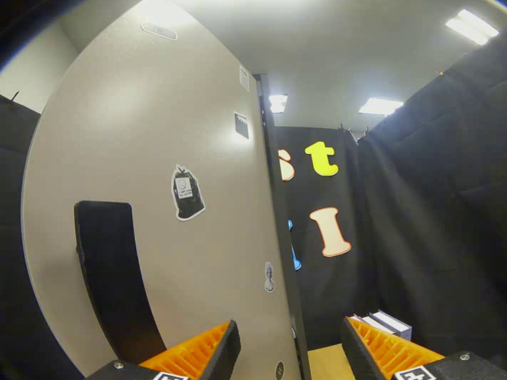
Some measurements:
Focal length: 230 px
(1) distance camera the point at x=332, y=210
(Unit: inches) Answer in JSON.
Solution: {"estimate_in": 52.7}
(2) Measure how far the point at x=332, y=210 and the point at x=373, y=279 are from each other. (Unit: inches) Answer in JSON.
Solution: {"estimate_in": 21.3}
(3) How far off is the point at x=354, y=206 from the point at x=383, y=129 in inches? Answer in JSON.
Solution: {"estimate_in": 23.4}
